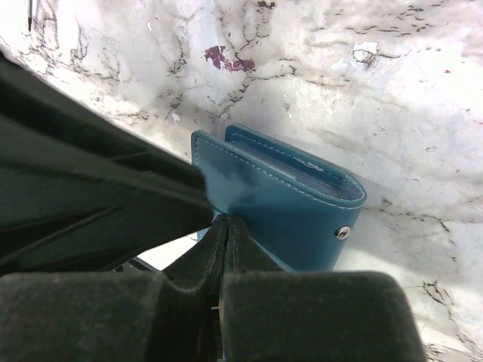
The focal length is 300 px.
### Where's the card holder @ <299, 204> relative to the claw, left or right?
Right

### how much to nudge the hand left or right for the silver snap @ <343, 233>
Right 1.7in

